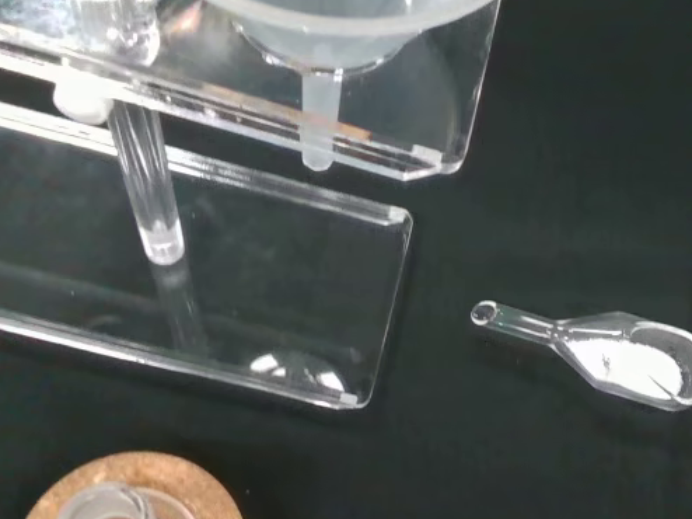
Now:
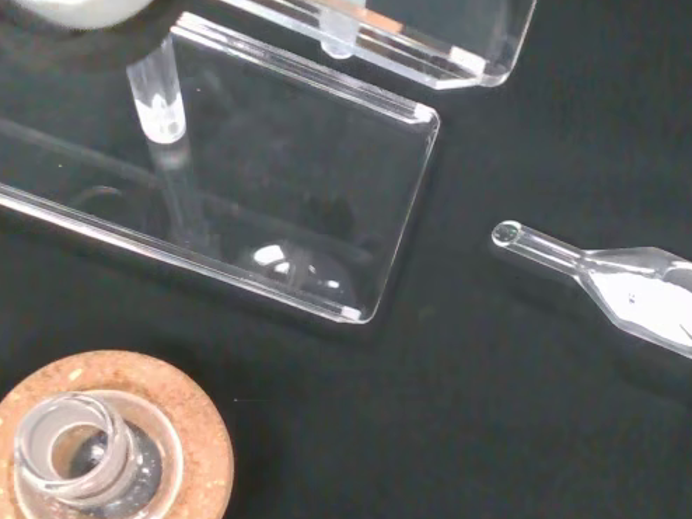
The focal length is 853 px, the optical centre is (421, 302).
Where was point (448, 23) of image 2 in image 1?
[408, 127]
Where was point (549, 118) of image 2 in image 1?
[511, 207]
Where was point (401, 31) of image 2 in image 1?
[369, 137]
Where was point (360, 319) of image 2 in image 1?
[358, 403]
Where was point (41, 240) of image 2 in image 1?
[58, 361]
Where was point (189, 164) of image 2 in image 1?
[189, 282]
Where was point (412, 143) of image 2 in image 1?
[390, 242]
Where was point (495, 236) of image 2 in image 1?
[473, 316]
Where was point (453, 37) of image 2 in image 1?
[413, 138]
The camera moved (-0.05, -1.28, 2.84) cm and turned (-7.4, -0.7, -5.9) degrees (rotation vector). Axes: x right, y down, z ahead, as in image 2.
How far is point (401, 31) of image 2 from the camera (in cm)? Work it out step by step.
In image 1: (369, 137)
Lens distortion: small
Without the rotation = (369, 137) rotated by (7.4, 0.7, 5.9) degrees = (401, 15)
Shift in y = 15 - 31 = -16 px
Pixels from centre = 15 - 302 = -287 px
Depth = (focal length * move down - pixels from centre * move ahead) / shift = (853 * (-1.28) - (-287) * 2.84) / (-16) = (-1091.84 - (-815.08)) / (-16) = -276.76 / (-16) = 17.3 cm
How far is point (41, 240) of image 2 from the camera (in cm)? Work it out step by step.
In image 1: (58, 361)
Lens distortion: small
Without the rotation = (58, 361) rotated by (7.4, 0.7, 5.9) degrees = (71, 214)
Shift in x = 71 - 41 = 30 px
Pixels from centre = 71 - 421 = -350 px
Depth = (focal length * move right - pixels from centre * move ahead) / shift = (853 * (-0.05) - (-350) * 2.84) / 30 = (-42.65 - (-994)) / 30 = 951.35 / 30 = 31.7 cm
